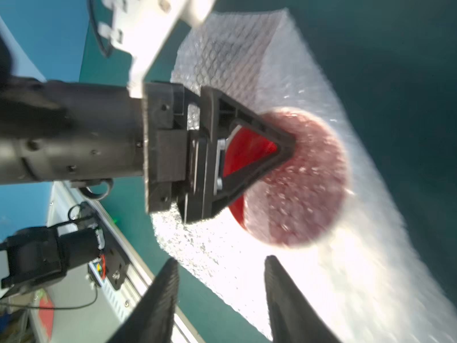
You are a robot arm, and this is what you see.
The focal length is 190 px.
Prompt: Do I correct left or right to get aligned with the bubble wrap at x=360, y=276?
Response: Right.

Prompt: 0.02 m forward along the gripper axis — would that still leave it short of the bubble wrap at x=360, y=276? Answer yes or no.
Response: Yes.

